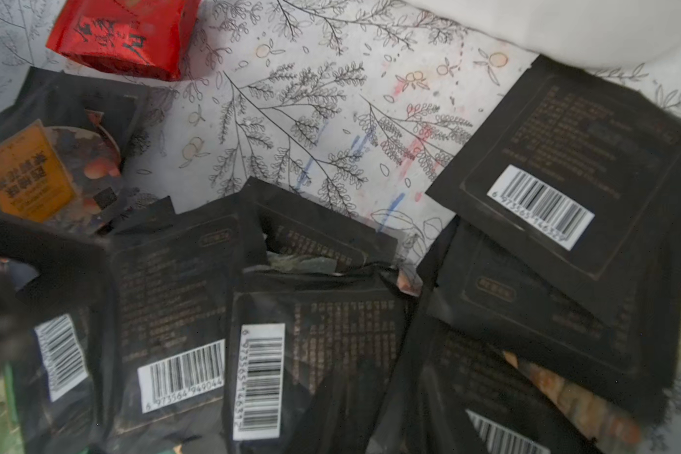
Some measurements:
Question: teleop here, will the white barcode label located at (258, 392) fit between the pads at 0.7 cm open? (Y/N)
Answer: N.

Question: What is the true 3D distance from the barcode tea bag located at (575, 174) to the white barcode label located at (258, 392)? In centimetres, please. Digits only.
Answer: 14.7

